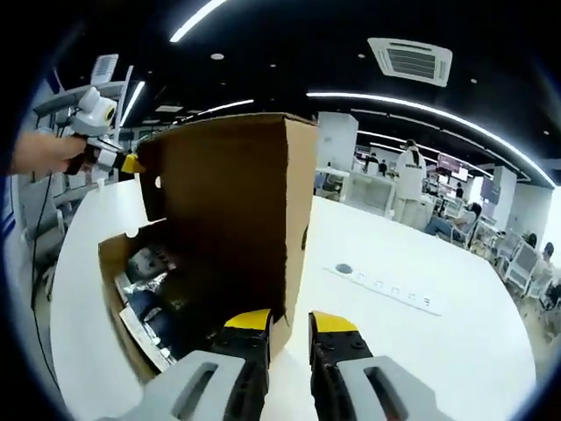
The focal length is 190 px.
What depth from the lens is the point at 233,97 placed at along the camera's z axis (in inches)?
165.78

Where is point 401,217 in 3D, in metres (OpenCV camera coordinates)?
(1.566, -0.114, 2.269)

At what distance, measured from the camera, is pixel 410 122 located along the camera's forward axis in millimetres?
3926

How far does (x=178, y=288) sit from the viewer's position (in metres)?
0.18

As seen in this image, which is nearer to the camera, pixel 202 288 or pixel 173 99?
pixel 202 288

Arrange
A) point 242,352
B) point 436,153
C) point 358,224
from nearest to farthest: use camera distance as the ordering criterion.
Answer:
point 242,352 < point 358,224 < point 436,153

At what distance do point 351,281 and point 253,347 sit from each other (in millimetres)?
331

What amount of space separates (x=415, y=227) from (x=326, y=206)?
2256mm

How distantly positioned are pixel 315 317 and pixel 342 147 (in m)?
5.84

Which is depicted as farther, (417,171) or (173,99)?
(173,99)

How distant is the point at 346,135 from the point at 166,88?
17.767ft

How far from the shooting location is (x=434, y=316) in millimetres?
253

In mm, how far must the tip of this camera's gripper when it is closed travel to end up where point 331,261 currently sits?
309

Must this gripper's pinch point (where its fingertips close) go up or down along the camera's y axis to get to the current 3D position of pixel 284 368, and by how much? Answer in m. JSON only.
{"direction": "down", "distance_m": 0.116}

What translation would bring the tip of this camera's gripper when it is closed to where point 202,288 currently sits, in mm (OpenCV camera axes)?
(-115, 19, 66)

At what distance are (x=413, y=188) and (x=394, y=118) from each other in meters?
3.61

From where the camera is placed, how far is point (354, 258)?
44.7 cm

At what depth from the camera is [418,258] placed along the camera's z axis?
0.48 meters

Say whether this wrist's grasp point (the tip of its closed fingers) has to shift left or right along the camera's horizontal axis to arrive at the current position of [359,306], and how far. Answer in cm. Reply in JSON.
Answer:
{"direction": "right", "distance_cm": 11.3}

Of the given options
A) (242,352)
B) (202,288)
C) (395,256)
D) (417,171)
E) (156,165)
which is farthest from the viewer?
(417,171)

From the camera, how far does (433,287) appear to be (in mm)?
343

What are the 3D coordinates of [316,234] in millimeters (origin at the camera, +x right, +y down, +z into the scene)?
(82, 28, 552)

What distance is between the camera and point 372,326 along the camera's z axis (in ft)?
0.80

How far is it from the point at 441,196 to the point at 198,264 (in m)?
3.40

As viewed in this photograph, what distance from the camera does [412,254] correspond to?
498mm

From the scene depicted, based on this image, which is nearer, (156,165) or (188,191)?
(188,191)

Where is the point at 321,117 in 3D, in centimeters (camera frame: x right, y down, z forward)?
(98.0, -333.7, 496.9)
